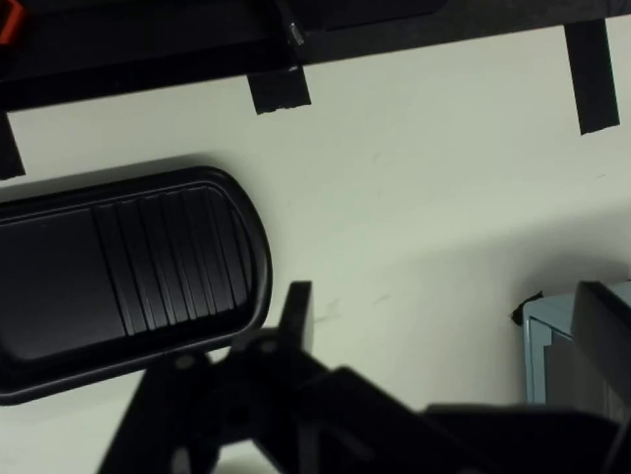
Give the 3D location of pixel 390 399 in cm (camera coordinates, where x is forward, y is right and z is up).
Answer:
(9.0, 1.4, -3.1)

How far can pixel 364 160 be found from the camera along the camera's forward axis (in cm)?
44.7

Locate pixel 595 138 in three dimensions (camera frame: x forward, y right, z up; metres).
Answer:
(0.491, 0.295, 0.104)

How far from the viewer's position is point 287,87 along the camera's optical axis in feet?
1.394

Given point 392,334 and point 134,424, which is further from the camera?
point 392,334

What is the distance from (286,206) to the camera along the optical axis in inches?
17.30

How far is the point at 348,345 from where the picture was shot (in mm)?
467

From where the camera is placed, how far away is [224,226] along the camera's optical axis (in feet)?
1.405

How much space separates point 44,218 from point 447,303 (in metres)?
0.368

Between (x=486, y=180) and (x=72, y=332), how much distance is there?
0.401 meters

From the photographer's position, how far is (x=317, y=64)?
42.8 cm

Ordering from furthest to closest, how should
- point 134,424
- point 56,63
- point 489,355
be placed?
point 489,355, point 56,63, point 134,424

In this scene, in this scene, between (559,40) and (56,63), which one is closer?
(56,63)

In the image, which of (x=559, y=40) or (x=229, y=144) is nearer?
(x=229, y=144)

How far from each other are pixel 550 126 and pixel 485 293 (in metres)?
0.184

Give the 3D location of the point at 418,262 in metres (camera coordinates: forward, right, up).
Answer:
(0.470, 0.102, -0.025)

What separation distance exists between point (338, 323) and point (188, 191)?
7.19 inches

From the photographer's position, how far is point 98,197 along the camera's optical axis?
40.3 centimetres

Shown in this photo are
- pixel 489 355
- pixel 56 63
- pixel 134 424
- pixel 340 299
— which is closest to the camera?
pixel 134 424

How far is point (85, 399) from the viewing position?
428 millimetres

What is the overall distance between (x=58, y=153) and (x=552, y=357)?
0.464m

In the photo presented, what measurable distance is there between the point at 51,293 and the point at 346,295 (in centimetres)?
25.0

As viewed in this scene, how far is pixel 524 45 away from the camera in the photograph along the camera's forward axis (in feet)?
1.514
